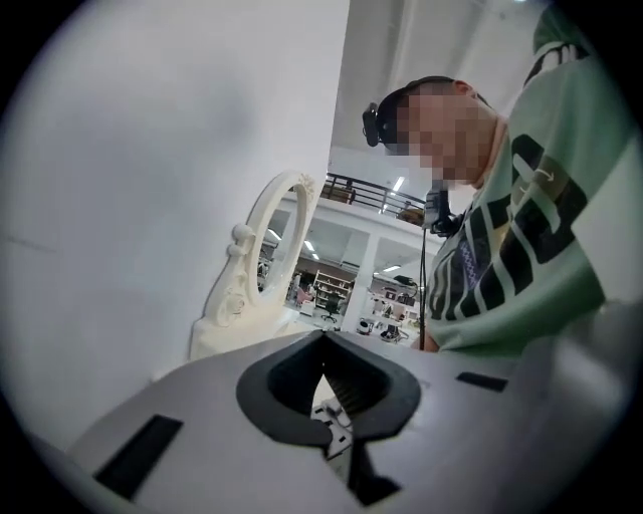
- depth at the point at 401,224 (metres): 2.98
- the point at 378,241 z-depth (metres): 3.04
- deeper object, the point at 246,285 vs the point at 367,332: point at 367,332
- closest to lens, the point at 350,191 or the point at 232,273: point at 232,273
